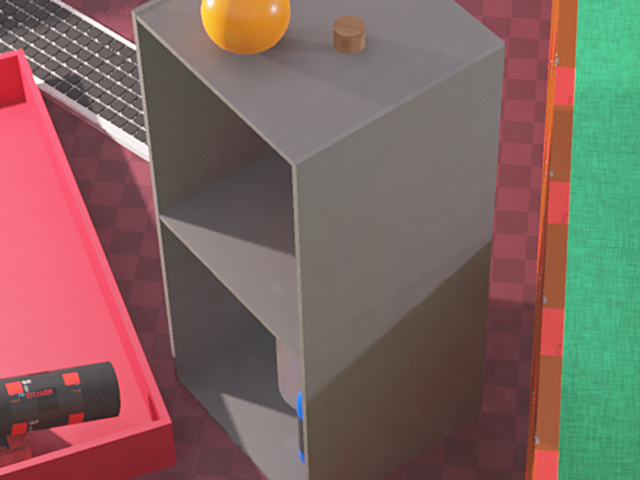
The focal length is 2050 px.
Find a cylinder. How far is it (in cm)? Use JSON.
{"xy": [349, 34], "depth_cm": 178.6}
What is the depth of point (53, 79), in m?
2.539
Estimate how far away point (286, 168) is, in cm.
207.9
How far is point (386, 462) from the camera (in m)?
2.141
